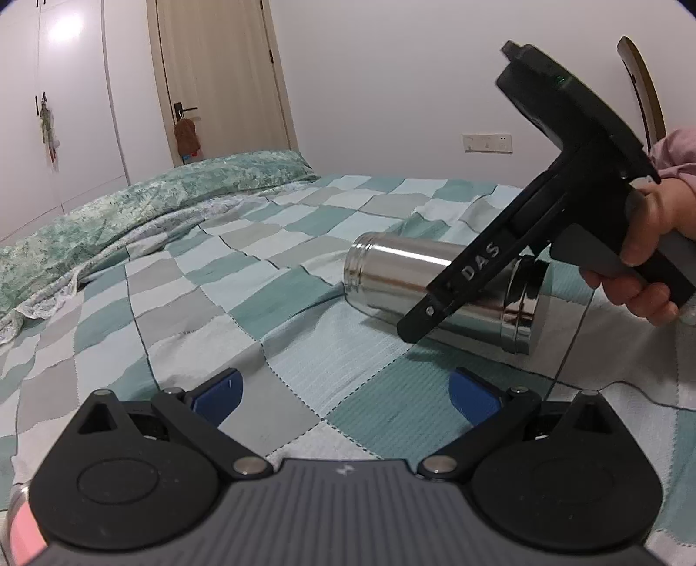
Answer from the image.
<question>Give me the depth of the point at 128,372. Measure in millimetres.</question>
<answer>Approximately 245 millimetres.</answer>
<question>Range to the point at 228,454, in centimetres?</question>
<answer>6.3 centimetres or so.</answer>
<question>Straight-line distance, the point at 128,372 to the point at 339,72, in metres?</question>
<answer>Straight line: 2.074 metres.</answer>
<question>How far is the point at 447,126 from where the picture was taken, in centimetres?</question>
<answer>Close to 146.1 centimetres.</answer>
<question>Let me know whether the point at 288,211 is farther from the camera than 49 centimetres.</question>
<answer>yes</answer>
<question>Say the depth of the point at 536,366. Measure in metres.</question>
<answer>Estimated at 0.191 metres.</answer>
